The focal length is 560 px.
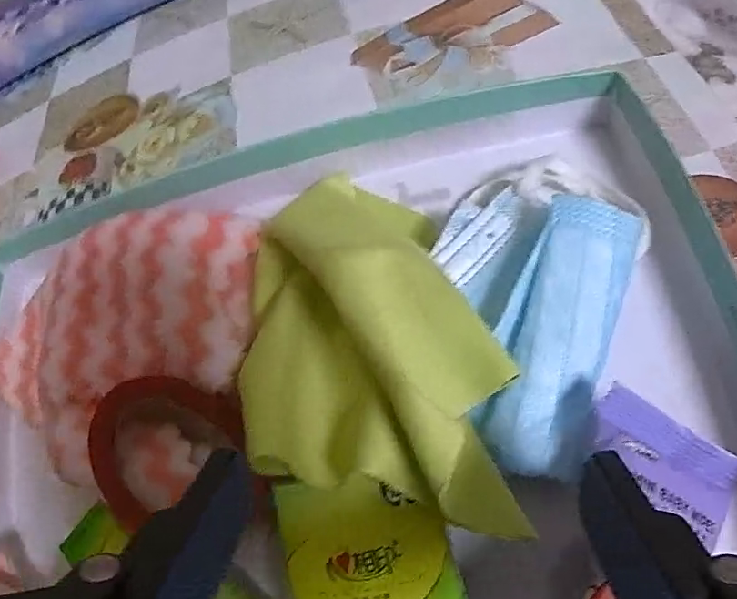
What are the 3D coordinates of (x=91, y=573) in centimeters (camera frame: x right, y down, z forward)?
(-4.3, 4.1, 7.0)

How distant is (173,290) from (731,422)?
0.19 meters

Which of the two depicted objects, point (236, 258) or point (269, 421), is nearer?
point (269, 421)

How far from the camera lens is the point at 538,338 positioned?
15.5cm

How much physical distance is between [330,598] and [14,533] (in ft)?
0.50

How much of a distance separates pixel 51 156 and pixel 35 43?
4.86 inches

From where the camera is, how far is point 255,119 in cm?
25.4

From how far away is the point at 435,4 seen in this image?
26.6 cm

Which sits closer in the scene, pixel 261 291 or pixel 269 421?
pixel 269 421

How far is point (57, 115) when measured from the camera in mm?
301

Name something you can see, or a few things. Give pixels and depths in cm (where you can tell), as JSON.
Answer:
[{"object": "pink zigzag cloth", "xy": [145, 294], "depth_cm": 17.6}, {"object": "red ring", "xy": [126, 437]}, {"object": "teal-rimmed white tray", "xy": [712, 249], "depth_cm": 15.8}, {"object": "crumpled lime cloth", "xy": [363, 338], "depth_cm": 14.7}]

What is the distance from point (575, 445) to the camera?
0.15m

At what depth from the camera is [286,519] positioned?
150mm

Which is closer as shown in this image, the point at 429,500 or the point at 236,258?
the point at 429,500

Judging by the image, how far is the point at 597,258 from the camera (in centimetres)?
16.1

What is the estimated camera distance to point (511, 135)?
0.21 meters

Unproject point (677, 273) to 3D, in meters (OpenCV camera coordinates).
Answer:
(0.109, -0.009, 0.175)

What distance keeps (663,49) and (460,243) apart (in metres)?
0.16
